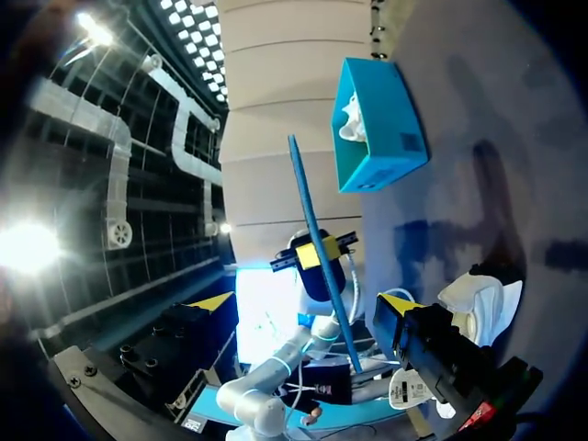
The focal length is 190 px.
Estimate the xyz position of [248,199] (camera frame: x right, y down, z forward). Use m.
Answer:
(-0.595, -0.266, 1.884)

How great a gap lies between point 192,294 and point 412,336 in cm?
571.1

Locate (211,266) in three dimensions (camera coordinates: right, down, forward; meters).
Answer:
(-3.051, 1.305, 5.554)

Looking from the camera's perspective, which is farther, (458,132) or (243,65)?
(243,65)

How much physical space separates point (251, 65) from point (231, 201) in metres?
1.621

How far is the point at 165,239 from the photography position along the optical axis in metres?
3.892

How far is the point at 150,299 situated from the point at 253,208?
3836mm

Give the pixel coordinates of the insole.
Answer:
(484,305)

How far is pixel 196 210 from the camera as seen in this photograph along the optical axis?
5.018 meters

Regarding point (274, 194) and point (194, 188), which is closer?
point (274, 194)

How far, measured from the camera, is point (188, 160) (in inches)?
171.26

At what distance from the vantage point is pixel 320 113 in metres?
1.854

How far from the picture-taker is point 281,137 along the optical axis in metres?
1.787

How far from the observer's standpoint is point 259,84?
1.735 meters

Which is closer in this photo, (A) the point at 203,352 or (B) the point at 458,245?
(A) the point at 203,352

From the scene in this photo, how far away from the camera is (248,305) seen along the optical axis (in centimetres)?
178.3

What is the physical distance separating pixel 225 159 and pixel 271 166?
48.6 centimetres

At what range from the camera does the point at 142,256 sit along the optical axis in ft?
10.315
